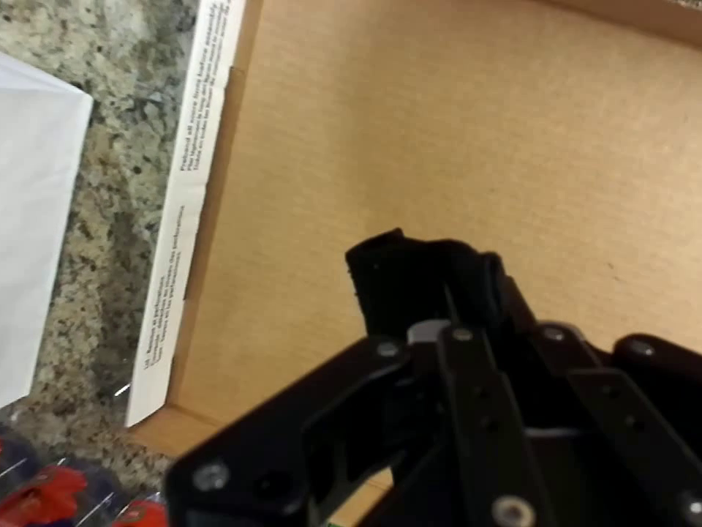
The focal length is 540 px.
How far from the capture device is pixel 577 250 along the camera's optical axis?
0.985 ft

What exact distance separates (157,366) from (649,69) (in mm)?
340

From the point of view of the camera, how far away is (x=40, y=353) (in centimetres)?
40.7

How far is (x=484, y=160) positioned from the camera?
30.0 cm

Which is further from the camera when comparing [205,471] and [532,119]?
[532,119]

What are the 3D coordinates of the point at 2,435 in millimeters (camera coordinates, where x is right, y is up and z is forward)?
(-258, -128, 416)

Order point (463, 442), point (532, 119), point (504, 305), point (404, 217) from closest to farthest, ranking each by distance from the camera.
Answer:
point (463, 442), point (504, 305), point (532, 119), point (404, 217)

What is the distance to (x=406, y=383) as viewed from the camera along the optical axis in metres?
0.119

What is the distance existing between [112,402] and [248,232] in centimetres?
17.5

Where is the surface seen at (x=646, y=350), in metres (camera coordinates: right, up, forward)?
(0.066, -0.019, 0.115)

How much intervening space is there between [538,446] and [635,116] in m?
0.245

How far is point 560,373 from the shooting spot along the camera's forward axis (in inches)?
4.22

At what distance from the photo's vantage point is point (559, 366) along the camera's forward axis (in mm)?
112

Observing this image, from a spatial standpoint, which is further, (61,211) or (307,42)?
(61,211)

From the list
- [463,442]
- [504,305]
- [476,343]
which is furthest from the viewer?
[504,305]

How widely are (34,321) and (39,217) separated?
8.2 centimetres

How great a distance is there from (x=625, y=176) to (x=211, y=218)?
9.72 inches

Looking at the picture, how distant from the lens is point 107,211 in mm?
365

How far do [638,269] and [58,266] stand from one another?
37.5 cm

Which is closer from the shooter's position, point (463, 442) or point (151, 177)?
point (463, 442)

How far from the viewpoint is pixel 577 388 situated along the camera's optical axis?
0.321ft

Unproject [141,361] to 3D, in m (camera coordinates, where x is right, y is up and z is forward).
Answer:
(-0.131, -0.062, 0.346)

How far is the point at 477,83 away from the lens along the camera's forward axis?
0.290 metres
